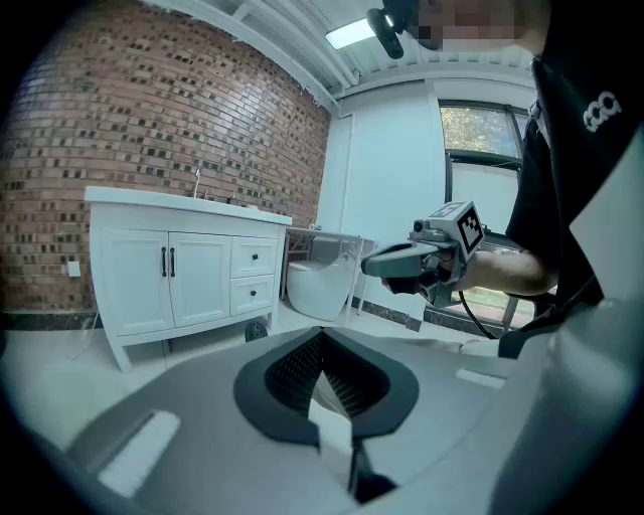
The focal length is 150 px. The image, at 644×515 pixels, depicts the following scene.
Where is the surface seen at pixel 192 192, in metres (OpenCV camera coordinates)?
(-0.893, -0.428, 0.810)

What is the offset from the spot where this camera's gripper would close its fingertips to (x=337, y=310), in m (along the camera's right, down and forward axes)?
(0.111, 0.406, 1.101)

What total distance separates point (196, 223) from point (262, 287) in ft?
1.668

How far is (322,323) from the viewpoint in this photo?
1221 mm

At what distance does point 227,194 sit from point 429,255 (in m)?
1.304

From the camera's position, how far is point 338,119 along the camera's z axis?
1680 mm

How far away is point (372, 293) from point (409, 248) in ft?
4.432

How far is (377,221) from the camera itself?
144.5 cm

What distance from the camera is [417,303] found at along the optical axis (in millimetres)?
1203

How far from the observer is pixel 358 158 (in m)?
1.543

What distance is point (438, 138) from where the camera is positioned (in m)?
1.032

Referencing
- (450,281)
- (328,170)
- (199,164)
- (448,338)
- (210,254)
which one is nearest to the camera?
(450,281)

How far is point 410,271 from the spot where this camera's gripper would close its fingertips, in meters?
0.135

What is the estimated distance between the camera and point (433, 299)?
205 millimetres

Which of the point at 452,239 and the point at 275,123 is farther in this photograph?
the point at 275,123

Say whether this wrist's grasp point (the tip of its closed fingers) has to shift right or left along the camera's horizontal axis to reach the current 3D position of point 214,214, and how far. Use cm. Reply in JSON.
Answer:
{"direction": "left", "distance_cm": 50.7}

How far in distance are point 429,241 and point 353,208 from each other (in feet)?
4.881

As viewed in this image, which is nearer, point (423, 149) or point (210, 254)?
point (210, 254)

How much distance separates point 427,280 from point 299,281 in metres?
1.129

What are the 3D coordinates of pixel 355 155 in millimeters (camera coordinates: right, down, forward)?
(377, -1158, 1563)

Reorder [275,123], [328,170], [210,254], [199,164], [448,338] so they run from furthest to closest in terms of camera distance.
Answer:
[328,170] → [275,123] → [448,338] → [199,164] → [210,254]

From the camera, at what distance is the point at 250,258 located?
79.5 cm

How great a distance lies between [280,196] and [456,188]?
65.27 inches

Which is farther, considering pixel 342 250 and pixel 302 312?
pixel 342 250

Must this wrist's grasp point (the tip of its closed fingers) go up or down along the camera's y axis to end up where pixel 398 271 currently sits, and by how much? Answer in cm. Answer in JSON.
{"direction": "up", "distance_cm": 3.2}

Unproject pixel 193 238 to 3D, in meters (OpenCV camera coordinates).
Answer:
(-0.569, -0.071, 0.549)

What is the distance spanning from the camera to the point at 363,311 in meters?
1.482
